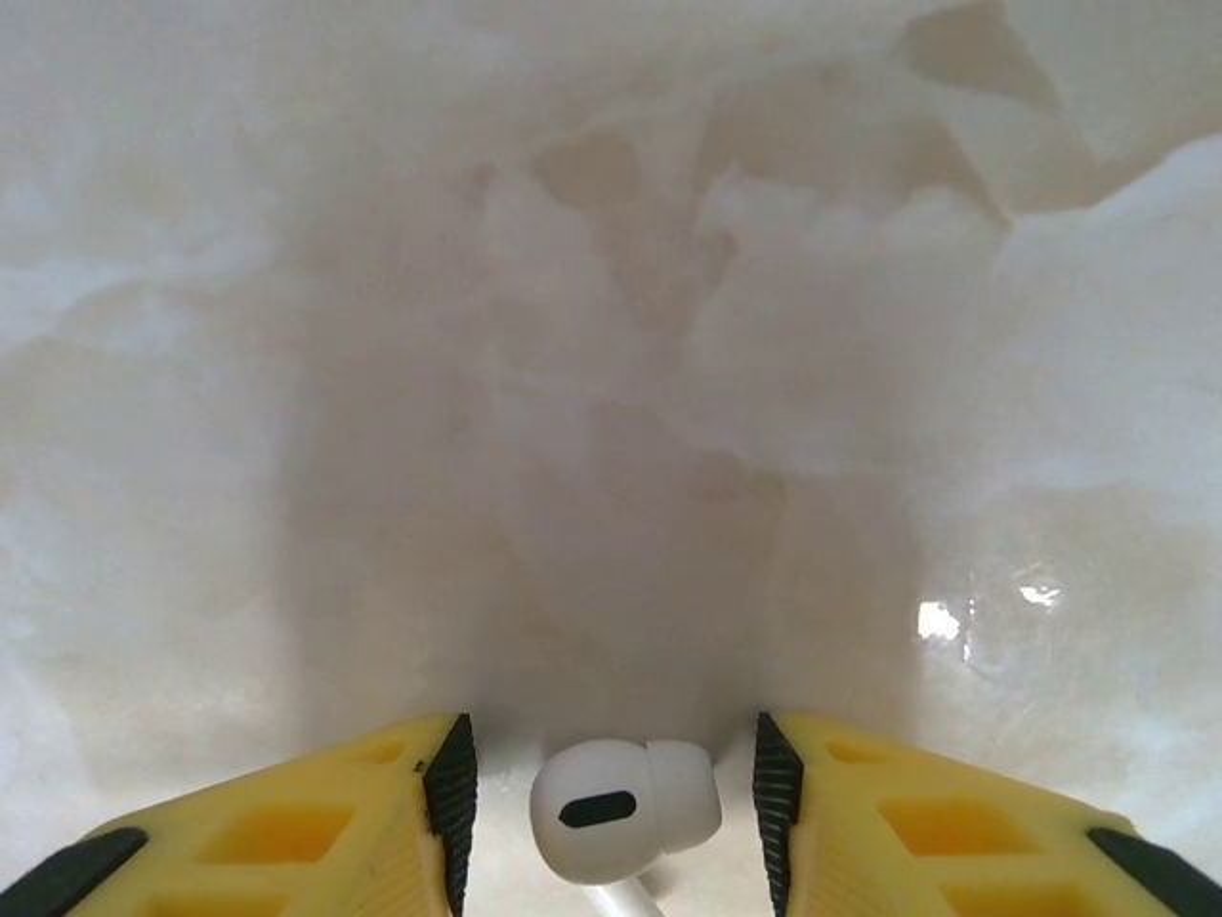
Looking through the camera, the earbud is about 0.08 m away.
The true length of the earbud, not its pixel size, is 0.02 m.
